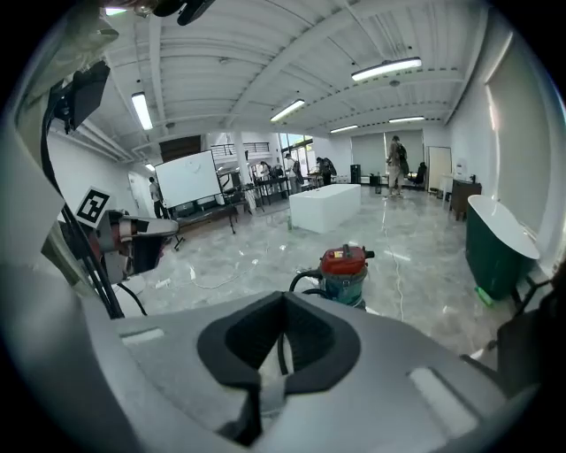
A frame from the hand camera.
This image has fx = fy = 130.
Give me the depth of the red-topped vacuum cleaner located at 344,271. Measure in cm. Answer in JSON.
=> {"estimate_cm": 74}
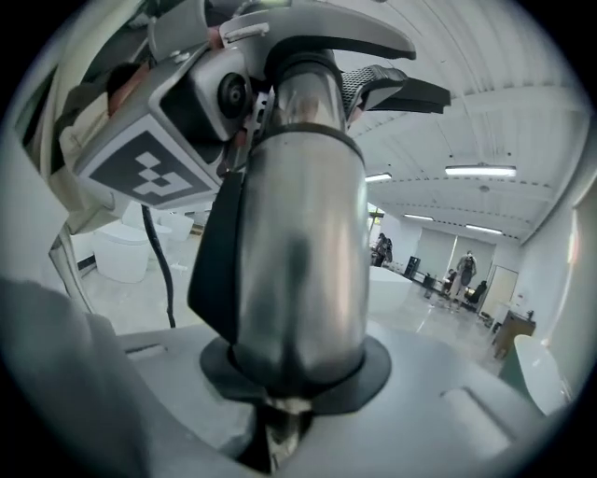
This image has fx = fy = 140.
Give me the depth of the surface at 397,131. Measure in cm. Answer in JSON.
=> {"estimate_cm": 154}
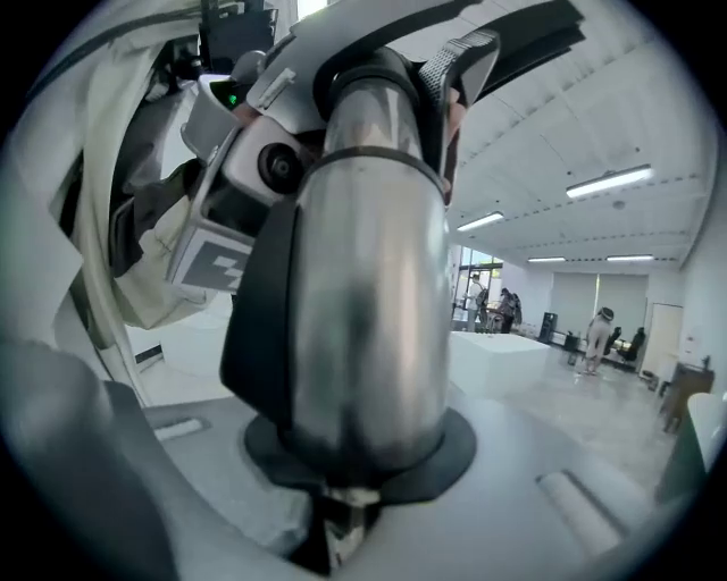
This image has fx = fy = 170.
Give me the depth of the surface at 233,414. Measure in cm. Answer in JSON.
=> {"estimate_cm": 84}
